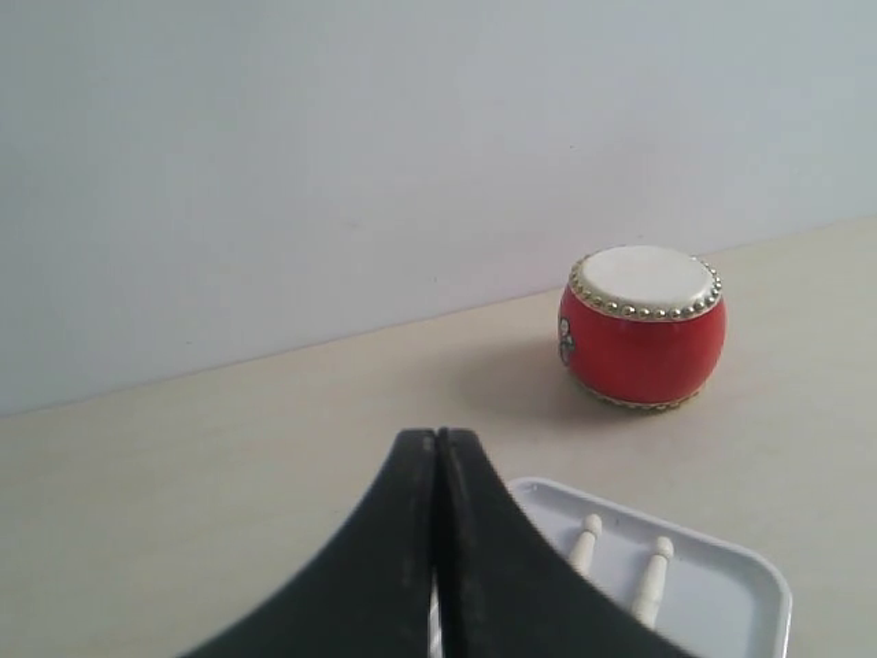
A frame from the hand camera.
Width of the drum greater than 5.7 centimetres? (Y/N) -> Y
